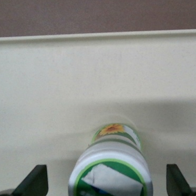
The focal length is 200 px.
Prompt: sideways offset the green gum seen at 112,183 vs gripper
Response: Right: 0.5cm

